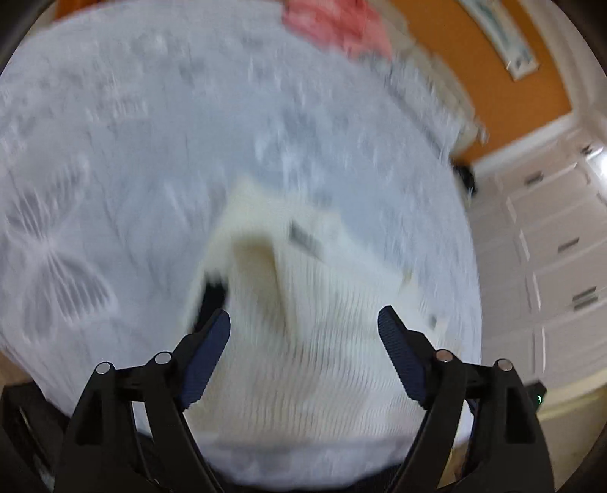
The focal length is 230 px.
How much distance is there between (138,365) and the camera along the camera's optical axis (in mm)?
128

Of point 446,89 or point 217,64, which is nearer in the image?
point 217,64

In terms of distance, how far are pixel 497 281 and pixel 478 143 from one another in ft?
4.53

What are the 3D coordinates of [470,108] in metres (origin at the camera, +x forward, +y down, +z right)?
(1.328, -1.173, 1.424)

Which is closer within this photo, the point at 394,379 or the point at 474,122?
the point at 394,379

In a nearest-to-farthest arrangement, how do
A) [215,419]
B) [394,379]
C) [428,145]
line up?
[215,419], [394,379], [428,145]

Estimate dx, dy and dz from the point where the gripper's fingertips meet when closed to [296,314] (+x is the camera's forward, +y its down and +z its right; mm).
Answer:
(98, 33, -6)

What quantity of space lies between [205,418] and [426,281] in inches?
18.86

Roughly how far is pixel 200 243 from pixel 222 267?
0.098 ft

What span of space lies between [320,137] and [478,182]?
7.959 feet

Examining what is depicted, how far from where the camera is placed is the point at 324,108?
0.45 m

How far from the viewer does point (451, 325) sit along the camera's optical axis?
1.622 ft

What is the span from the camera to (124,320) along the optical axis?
0.438 ft

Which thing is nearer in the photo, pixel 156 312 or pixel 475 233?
pixel 156 312

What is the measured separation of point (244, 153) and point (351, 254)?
0.19 metres

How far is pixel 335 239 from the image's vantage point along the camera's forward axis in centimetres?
30.7

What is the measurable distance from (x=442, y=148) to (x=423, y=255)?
47.27 inches

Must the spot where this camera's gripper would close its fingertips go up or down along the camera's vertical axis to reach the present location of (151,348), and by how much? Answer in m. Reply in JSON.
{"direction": "down", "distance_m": 0.043}

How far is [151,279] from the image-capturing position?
0.522ft

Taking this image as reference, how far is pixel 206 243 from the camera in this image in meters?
0.20

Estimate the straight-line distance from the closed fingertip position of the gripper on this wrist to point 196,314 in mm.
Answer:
99

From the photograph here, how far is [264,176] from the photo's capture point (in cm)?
27.3

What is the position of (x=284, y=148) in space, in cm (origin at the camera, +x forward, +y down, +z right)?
(31.4, -14.1, -2.6)

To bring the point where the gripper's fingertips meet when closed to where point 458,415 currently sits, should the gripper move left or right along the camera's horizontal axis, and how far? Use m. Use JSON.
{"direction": "right", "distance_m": 0.043}

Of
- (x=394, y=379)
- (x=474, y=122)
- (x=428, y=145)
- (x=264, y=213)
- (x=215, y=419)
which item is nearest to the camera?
(x=215, y=419)

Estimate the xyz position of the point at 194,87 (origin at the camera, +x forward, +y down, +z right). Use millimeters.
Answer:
(244, -221, -151)

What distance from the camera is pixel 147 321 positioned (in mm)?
145
